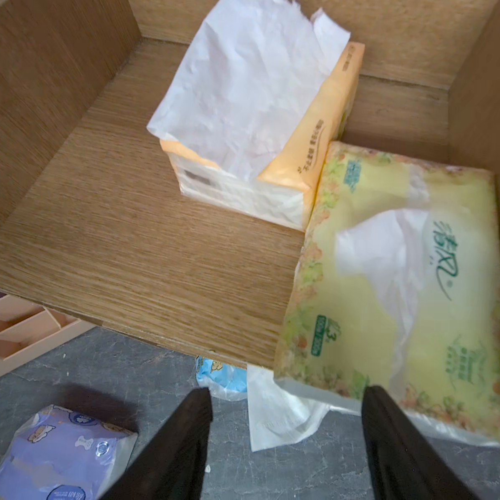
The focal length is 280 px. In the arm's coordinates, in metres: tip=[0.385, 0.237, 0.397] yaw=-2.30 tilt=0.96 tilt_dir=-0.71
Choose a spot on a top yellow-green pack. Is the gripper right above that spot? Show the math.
Top yellow-green pack: pixel (402, 294)
Where the gripper would land: (288, 406)
Error right in the image: about 0.048 m
Error up in the image: about 0.038 m
Image right, in the arm's axes = (cos(yaw), sin(yaw)) = (cos(-2.30), sin(-2.30)) = (-0.666, -0.746)
Image up, in the arm's axes = (-sin(yaw), cos(yaw)) = (0.746, -0.666)
Move = error right * image right + error up * image up = 0.048 * (-0.666, -0.746) + 0.038 * (0.746, -0.666) = (-0.004, -0.061) m
New position = tip + move = (0.385, 0.237) + (-0.004, -0.061) = (0.381, 0.176) m
Distance to move = sqrt((-0.004)^2 + (-0.061)^2) = 0.061 m
Lined up (within 0.02 m)? 0.061 >= 0.02, so no
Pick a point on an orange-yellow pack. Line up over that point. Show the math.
Orange-yellow pack: pixel (264, 130)
Where the gripper would land: (288, 406)
Error right in the image: about -0.012 m
Error up in the image: about 0.122 m
Image right, in the arm's axes = (cos(yaw), sin(yaw)) = (cos(-2.30), sin(-2.30)) = (-0.666, -0.746)
Image up, in the arm's axes = (-sin(yaw), cos(yaw)) = (0.746, -0.666)
Move = error right * image right + error up * image up = -0.012 * (-0.666, -0.746) + 0.122 * (0.746, -0.666) = (0.099, -0.072) m
New position = tip + move = (0.385, 0.237) + (0.099, -0.072) = (0.484, 0.165) m
Distance to move = sqrt(0.099^2 + (-0.072)^2) = 0.122 m
Already lined up (within 0.02 m)? 0.122 >= 0.02, so no
